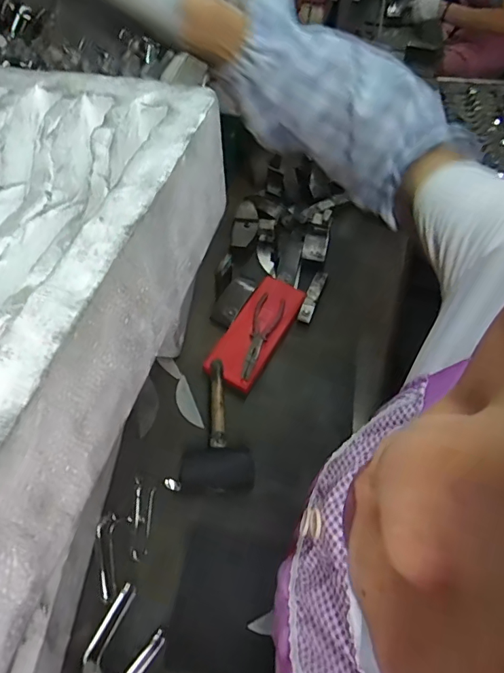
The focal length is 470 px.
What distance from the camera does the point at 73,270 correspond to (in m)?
0.188

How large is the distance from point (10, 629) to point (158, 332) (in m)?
0.140

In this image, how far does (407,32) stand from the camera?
1.915 metres

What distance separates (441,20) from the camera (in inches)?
73.14

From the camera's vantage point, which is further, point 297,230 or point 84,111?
point 297,230

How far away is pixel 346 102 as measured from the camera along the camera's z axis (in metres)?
0.412

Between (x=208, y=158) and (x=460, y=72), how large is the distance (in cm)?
232.6

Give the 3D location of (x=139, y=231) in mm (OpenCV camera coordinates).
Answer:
(-50, -46, 208)

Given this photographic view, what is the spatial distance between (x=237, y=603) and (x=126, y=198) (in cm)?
69.1

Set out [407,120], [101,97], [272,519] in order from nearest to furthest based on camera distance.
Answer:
[101,97] < [407,120] < [272,519]

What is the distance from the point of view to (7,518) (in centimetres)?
15.7

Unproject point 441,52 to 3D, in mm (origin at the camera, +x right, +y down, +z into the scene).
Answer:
(736, -1103, 1831)

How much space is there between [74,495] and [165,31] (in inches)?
14.41

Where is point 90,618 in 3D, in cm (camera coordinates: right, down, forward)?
(-23.2, 40.3, 67.4)

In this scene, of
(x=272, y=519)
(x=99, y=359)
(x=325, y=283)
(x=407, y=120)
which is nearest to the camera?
(x=99, y=359)

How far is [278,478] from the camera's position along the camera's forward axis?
820 mm

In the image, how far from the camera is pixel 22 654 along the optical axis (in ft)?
1.649

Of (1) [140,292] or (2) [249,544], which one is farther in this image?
(2) [249,544]

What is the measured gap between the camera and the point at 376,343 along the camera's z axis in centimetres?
98.0

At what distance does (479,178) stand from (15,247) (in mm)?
326

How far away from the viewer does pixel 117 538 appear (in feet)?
2.417

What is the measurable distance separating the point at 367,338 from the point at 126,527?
0.584 metres

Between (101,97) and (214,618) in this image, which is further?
(214,618)
